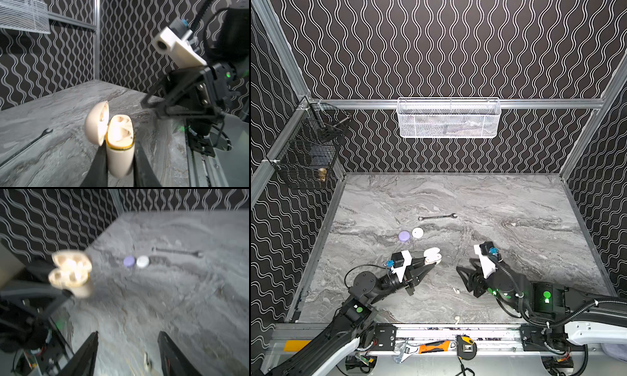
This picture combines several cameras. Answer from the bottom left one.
Question: Say the move that gets the fingers lined up with the small white earbud @ column 146, row 361. [centimeters] Tell me briefly.
Answer: Correction is 4.2 centimetres to the right and 17.8 centimetres down.

Question: Is the small white earbud @ column 146, row 361 beyond where the jaws end up after a 10 centimetres advance along their pointing direction? Answer yes or no.
Answer: no

